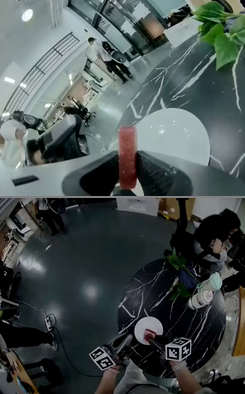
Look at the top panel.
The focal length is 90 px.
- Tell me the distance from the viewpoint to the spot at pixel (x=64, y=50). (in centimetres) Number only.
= 418.0
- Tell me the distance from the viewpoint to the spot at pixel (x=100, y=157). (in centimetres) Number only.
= 7.8
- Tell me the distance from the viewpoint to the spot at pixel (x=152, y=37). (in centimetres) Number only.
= 308.2
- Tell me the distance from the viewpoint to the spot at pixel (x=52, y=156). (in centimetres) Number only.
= 13.2
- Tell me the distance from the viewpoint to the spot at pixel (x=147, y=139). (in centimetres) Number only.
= 17.1
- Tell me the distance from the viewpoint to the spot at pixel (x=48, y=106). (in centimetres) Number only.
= 396.8
